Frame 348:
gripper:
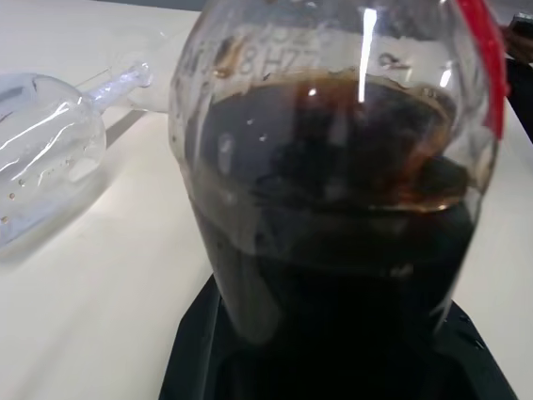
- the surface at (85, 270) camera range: 17.7 cm
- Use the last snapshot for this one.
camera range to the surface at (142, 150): 24.8 cm
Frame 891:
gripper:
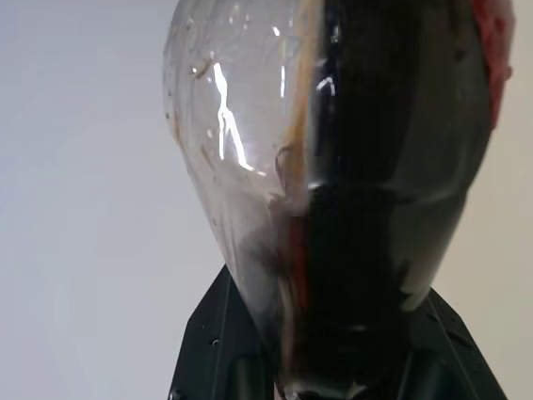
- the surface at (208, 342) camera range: 6.1 cm
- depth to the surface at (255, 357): 6.0 cm
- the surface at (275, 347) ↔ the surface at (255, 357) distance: 0.5 cm
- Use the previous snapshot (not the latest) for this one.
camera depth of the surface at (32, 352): 14.3 cm
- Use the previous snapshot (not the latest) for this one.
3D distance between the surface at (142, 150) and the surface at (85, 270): 9.7 cm
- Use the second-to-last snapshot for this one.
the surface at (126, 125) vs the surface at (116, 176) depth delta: 3.9 cm
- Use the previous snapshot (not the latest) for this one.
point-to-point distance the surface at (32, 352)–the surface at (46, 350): 0.5 cm
